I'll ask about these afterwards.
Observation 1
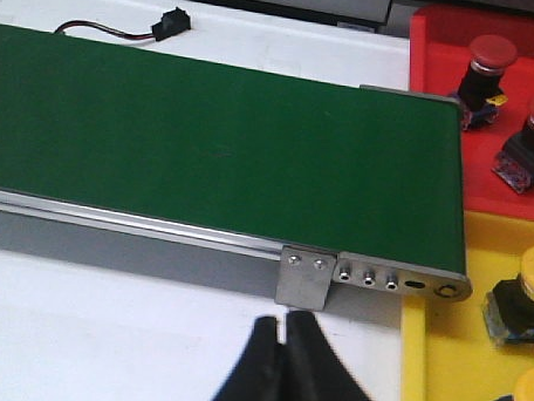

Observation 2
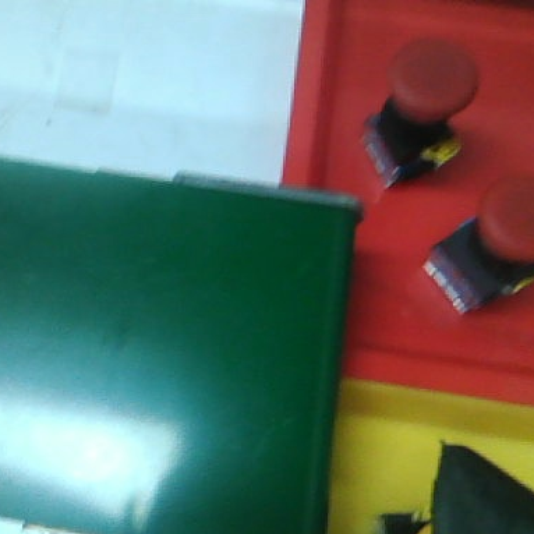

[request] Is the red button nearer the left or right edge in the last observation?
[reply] Right.
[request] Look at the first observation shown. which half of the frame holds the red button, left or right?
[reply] Right.
